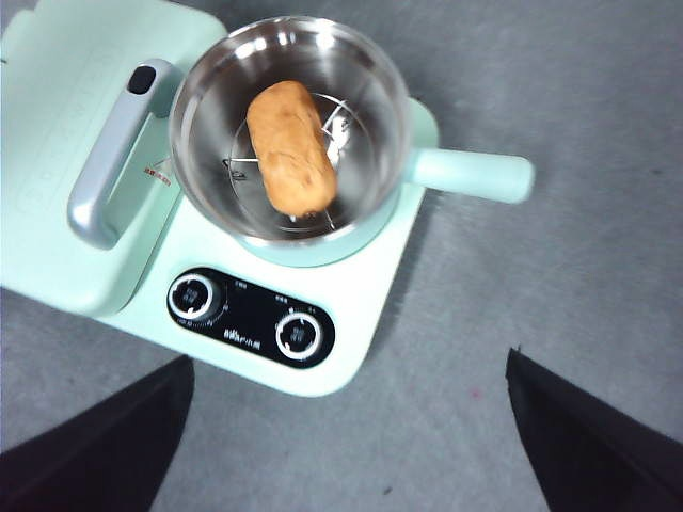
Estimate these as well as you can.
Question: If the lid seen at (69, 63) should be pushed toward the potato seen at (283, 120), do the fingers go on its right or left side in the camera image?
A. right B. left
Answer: B.

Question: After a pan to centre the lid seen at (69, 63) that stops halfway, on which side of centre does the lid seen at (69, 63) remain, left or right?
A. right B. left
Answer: B.

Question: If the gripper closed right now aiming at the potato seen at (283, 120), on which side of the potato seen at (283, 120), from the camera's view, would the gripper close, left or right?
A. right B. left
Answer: A.

